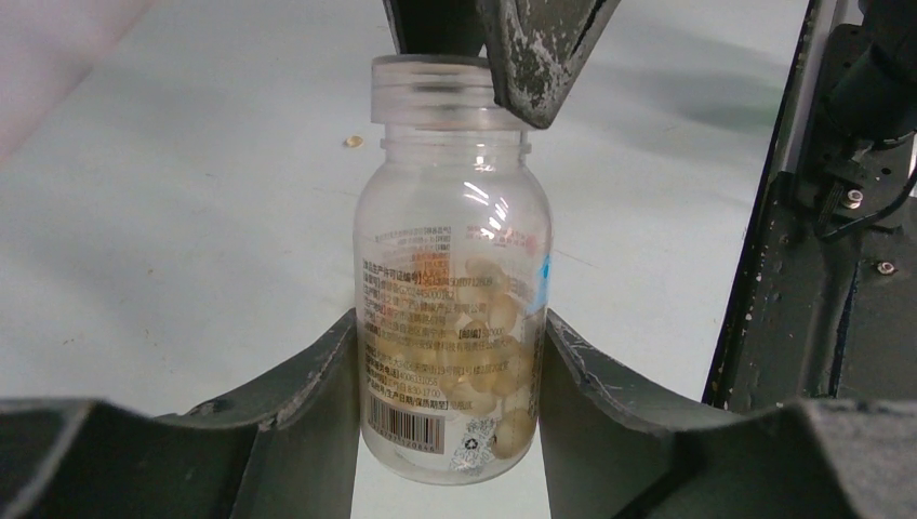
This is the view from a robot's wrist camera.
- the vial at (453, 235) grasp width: 45 millimetres
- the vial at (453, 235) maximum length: 96 millimetres
